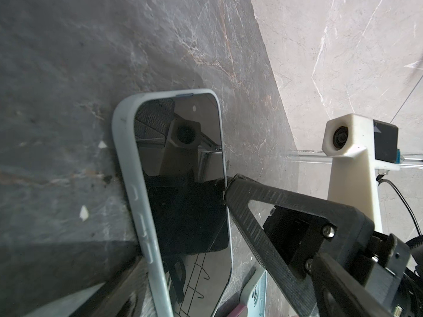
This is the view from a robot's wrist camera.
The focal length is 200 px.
Input: Tell me the distance from the viewpoint to the pale blue-grey phone case at (132, 177).
Output: roughly 9.0 cm
Input: Tell me the distance from the viewpoint to the point at (144, 133).
Output: roughly 9.1 cm
Input: Tell me the distance from the viewpoint to the point at (133, 29).
Output: roughly 9.2 cm
Input: Tell me the distance from the viewpoint to the point at (161, 176).
Output: roughly 10.1 cm
Input: Tell me the distance from the viewpoint to the point at (99, 47).
Output: roughly 8.0 cm
Input: Tell me the distance from the viewpoint to the point at (204, 242).
Output: roughly 14.2 cm
